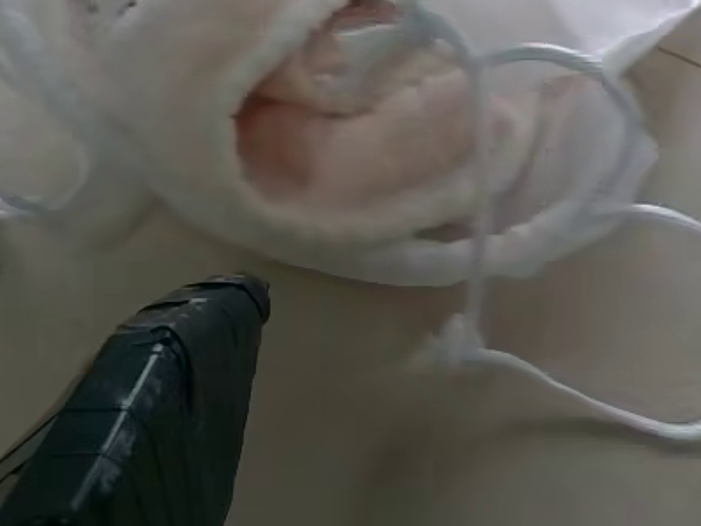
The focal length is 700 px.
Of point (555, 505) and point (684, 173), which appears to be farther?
point (684, 173)

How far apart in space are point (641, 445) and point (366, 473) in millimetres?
52

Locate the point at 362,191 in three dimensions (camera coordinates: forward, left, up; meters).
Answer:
(0.142, -0.003, 0.015)

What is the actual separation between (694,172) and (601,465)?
9.3 centimetres

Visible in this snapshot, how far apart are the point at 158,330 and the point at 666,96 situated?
0.590ft

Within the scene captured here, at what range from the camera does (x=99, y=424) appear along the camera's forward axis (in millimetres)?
63

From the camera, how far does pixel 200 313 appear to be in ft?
0.272

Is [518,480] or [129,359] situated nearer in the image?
[129,359]

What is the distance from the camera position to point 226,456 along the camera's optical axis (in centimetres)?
8.2

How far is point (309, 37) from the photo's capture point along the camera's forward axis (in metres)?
0.135

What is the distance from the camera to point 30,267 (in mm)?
166

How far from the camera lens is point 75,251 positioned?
16.7cm

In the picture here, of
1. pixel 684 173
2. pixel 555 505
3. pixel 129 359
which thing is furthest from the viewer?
pixel 684 173

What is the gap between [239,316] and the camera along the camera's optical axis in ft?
0.296

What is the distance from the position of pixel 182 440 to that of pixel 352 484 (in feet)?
0.190

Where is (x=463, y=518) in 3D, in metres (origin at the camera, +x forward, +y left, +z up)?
(0.121, -0.020, -0.044)

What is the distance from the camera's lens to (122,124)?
0.141 meters

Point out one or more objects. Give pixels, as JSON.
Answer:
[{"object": "cream towel", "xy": [274, 75]}]
